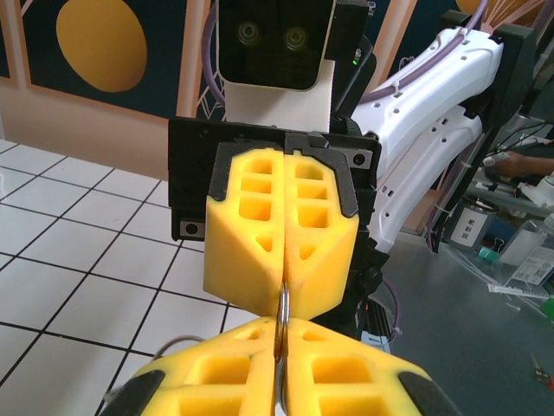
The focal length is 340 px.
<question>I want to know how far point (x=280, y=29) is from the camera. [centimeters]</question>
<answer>Around 12.7cm</answer>
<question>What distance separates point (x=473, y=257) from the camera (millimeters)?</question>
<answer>Around 749mm</answer>
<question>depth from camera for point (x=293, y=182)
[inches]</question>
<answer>Around 4.8in</answer>
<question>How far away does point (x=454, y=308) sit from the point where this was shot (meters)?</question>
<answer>Around 0.606m</answer>
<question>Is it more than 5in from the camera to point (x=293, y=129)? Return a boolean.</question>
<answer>True</answer>
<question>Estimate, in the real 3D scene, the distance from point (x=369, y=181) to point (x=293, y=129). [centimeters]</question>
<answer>Around 4.9cm</answer>
